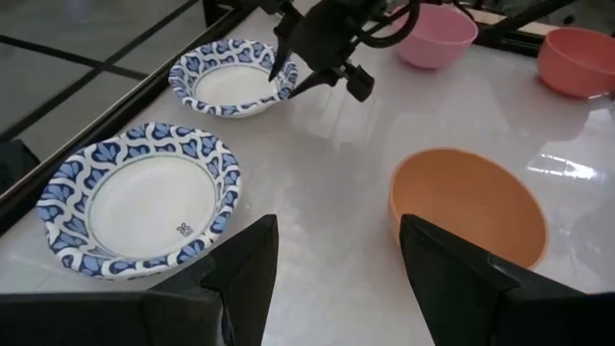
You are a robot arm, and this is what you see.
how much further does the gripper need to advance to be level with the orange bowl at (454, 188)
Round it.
0.25 meters
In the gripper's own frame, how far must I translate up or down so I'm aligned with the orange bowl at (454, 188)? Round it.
0.09 meters down
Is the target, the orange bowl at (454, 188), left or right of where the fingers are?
right
